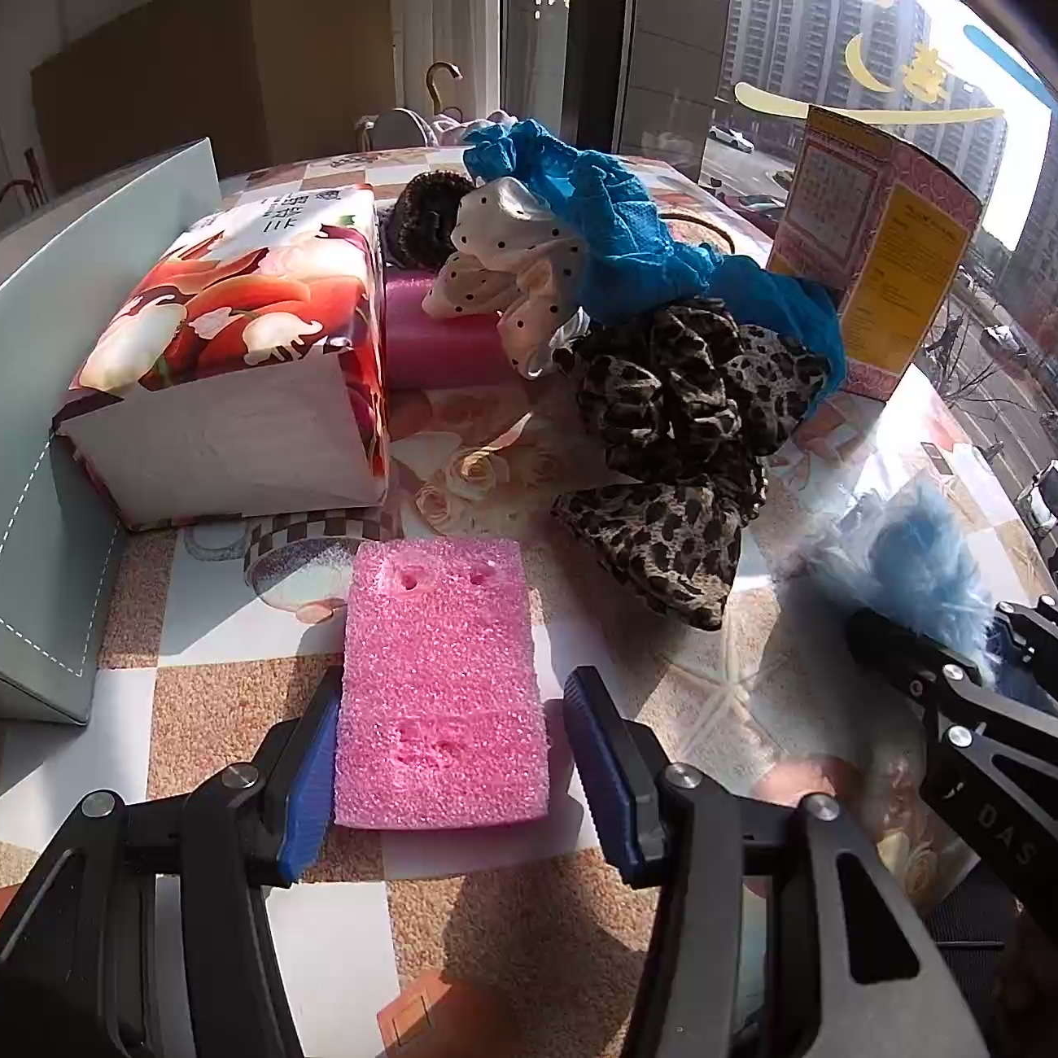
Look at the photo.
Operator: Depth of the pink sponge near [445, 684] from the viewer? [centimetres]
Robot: ~10.6 cm
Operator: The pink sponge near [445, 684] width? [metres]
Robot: ~0.042 m
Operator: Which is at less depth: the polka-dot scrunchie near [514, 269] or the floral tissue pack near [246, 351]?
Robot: the floral tissue pack
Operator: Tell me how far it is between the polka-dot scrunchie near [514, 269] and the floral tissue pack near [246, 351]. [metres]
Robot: ~0.095 m
